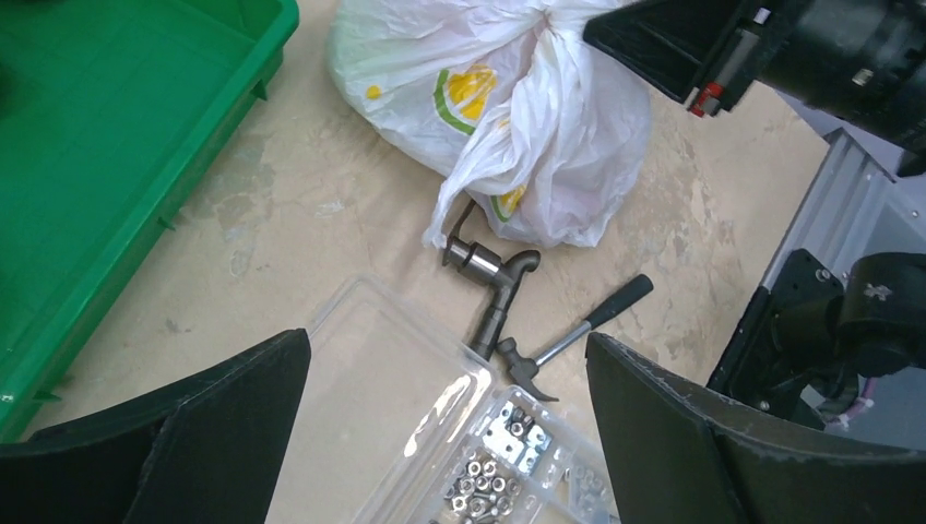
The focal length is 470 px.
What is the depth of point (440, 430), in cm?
35.6
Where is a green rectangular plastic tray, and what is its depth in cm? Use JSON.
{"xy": [137, 75], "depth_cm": 35.4}
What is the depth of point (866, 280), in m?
0.373
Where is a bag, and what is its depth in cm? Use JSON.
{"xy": [474, 76], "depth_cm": 33.8}
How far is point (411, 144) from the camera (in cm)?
36.0
